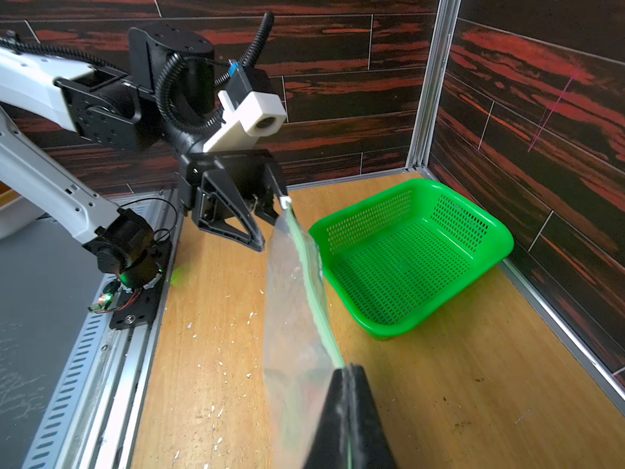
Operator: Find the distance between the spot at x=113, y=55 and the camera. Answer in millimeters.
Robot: 601 mm
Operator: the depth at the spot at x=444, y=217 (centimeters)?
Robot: 60.8 cm
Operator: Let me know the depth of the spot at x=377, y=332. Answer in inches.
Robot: 14.9 in
